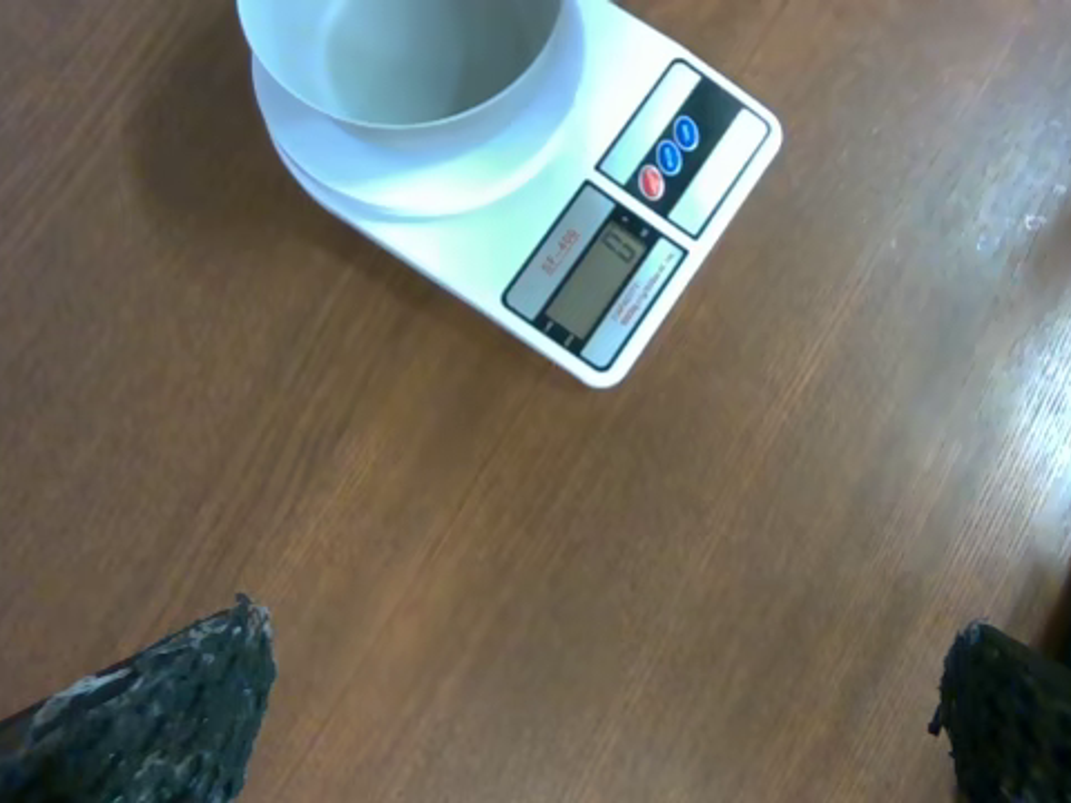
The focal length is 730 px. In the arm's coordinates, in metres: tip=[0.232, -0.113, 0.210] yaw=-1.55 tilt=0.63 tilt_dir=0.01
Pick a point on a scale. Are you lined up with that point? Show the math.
Scale: at (556, 204)
Spot straight below the gripper: (614, 571)
Gap right in the picture ≈ -0.026 m
Gap up in the picture ≈ 0.157 m
Picture right, in the arm's axes = (cos(yaw), sin(yaw)) = (cos(-1.55), sin(-1.55)) = (0.021, -1.000)
Picture up, in the arm's axes = (-sin(yaw), cos(yaw)) = (1.000, 0.021)
Move = gap right × picture right + gap up × picture up = -0.026 × (0.021, -1.000) + 0.157 × (1.000, 0.021) = (0.156, 0.029) m
Target = tip + move = (0.232, -0.113) + (0.156, 0.029) = (0.388, -0.084) m
Distance to move = √(0.156² + 0.029²) = 0.159 m
Lined up (within 0.02 m)? 0.159 ≥ 0.02, so no
